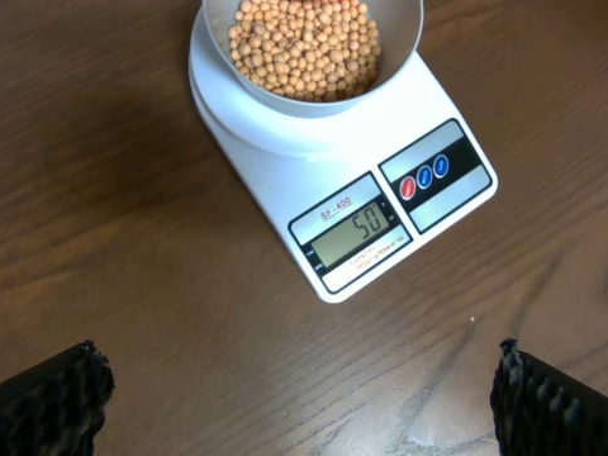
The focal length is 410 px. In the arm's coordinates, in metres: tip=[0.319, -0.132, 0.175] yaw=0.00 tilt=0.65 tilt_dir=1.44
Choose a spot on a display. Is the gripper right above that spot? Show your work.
Display: pixel (365, 223)
Spot straight below the gripper: (275, 330)
Gap right in the image ≈ 0.057 m
Gap up in the image ≈ 0.070 m
Image right, in the arm's axes = (cos(yaw), sin(yaw)) = (cos(0.00), sin(0.00)) = (1.000, 0.000)
Image up, in the arm's axes = (-sin(yaw), cos(yaw)) = (0.000, 1.000)
Move = gap right * image right + gap up * image up = 0.057 * (1.000, 0.000) + 0.070 * (0.000, 1.000) = (0.057, 0.070) m
New position = tip + move = (0.319, -0.132) + (0.057, 0.070) = (0.376, -0.062) m
Length of the move = sqrt(0.057^2 + 0.070^2) = 0.090 m
Lined up (within 0.02 m)? 0.090 >= 0.02, so no
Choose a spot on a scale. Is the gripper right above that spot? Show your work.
Scale: pixel (365, 177)
Spot straight below the gripper: (275, 330)
Gap right in the image ≈ 0.056 m
Gap up in the image ≈ 0.100 m
Image right, in the arm's axes = (cos(yaw), sin(yaw)) = (cos(0.00), sin(0.00)) = (1.000, 0.000)
Image up, in the arm's axes = (-sin(yaw), cos(yaw)) = (0.000, 1.000)
Move = gap right * image right + gap up * image up = 0.056 * (1.000, 0.000) + 0.100 * (0.000, 1.000) = (0.056, 0.100) m
New position = tip + move = (0.319, -0.132) + (0.056, 0.100) = (0.375, -0.032) m
Length of the move = sqrt(0.056^2 + 0.100^2) = 0.115 m
Lined up (within 0.02 m)? 0.115 >= 0.02, so no
